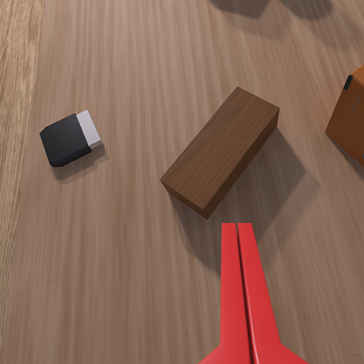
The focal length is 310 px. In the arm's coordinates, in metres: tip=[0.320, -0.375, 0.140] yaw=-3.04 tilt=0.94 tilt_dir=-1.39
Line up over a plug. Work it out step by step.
Plug: at (70, 139)
Going straight down, the gripper lands at: (239, 269)
Error right in the picture ~ -0.128 m
Error up in the picture ~ 0.098 m
Picture right, in the arm's axes = (cos(yaw), sin(yaw)) = (cos(-3.04), sin(-3.04)) = (-0.995, -0.101)
Picture up, in the arm's axes = (-sin(yaw), cos(yaw)) = (0.101, -0.995)
Move = error right * picture right + error up * picture up = -0.128 * (-0.995, -0.101) + 0.098 * (0.101, -0.995) = (0.137, -0.085) m
Target = tip + move = (0.320, -0.375) + (0.137, -0.085) = (0.457, -0.460) m
Length of the move = sqrt(0.137**2 + (-0.085)**2) = 0.161 m
Lined up already (within 0.02 m)? 0.161 >= 0.02, so no
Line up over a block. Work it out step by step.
Block: at (221, 151)
Going straight down, the gripper lands at: (239, 269)
Error right in the picture ~ -0.010 m
Error up in the picture ~ 0.072 m
Picture right, in the arm's axes = (cos(yaw), sin(yaw)) = (cos(-3.04), sin(-3.04)) = (-0.995, -0.101)
Picture up, in the arm's axes = (-sin(yaw), cos(yaw)) = (0.101, -0.995)
Move = error right * picture right + error up * picture up = -0.010 * (-0.995, -0.101) + 0.072 * (0.101, -0.995) = (0.017, -0.071) m
Target = tip + move = (0.320, -0.375) + (0.017, -0.071) = (0.337, -0.446) m
Length of the move = sqrt(0.017**2 + (-0.071)**2) = 0.073 m
Lined up already (within 0.02 m)? 0.073 >= 0.02, so no
